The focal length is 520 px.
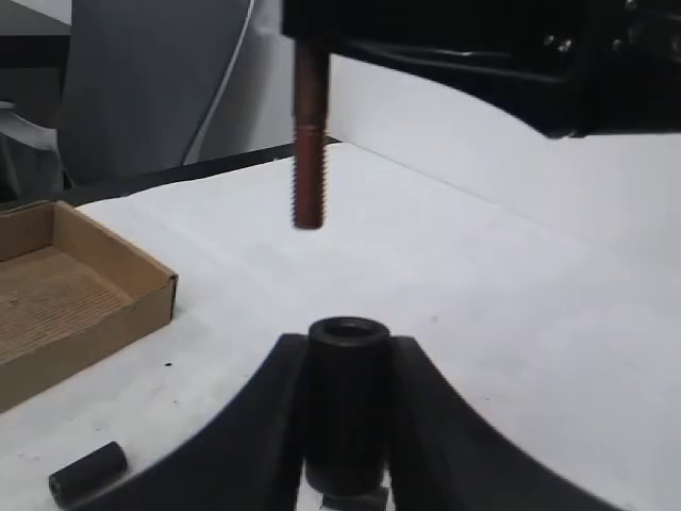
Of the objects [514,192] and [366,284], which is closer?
[366,284]

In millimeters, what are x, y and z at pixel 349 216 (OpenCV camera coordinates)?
(9, -18, 596)

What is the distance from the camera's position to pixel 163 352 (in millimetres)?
365

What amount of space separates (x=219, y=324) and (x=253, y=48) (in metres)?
0.649

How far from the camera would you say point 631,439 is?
364mm

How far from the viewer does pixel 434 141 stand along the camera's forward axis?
74.0 centimetres

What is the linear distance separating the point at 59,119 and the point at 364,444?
116.9 centimetres

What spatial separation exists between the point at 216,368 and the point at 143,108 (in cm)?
70.2

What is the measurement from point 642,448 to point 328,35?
368mm

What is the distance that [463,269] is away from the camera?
531 mm

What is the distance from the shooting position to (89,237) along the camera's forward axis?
0.428m

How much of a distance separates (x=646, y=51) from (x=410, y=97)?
2.139 feet

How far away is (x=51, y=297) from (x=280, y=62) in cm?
60.5

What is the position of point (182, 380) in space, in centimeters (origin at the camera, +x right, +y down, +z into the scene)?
(-10.4, 9.7, 34.6)

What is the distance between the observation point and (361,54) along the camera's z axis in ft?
0.410

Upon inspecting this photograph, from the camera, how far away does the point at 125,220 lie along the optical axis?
511mm

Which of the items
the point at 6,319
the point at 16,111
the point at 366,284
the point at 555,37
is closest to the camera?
the point at 555,37

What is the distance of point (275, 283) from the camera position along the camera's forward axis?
0.458 m

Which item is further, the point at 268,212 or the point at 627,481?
the point at 268,212

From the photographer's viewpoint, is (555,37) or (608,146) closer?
(555,37)

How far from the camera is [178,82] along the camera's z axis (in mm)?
889

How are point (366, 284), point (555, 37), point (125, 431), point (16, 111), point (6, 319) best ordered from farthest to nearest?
1. point (16, 111)
2. point (366, 284)
3. point (6, 319)
4. point (125, 431)
5. point (555, 37)

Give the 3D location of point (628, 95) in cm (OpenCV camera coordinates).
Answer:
(6.4, -3.0, 11.8)
